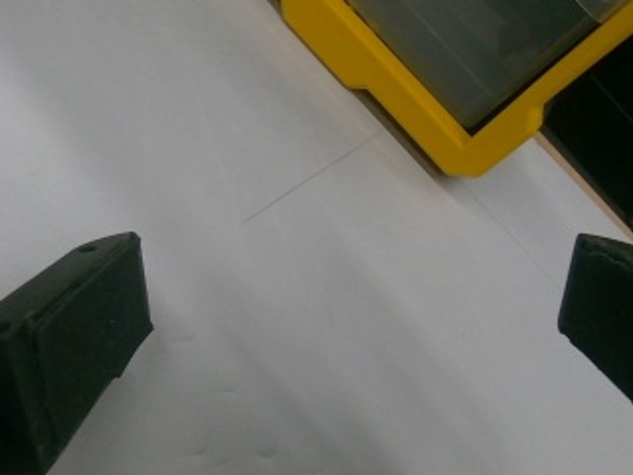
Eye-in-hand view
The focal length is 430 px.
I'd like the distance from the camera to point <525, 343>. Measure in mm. I'd say 188mm.
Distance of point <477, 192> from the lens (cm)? Roughly 23.8cm.
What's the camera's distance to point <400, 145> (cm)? About 21.9cm.
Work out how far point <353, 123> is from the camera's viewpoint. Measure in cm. The camera is 20.7cm from point <353, 123>.
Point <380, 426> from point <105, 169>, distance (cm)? About 11.1cm.
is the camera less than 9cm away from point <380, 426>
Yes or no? No
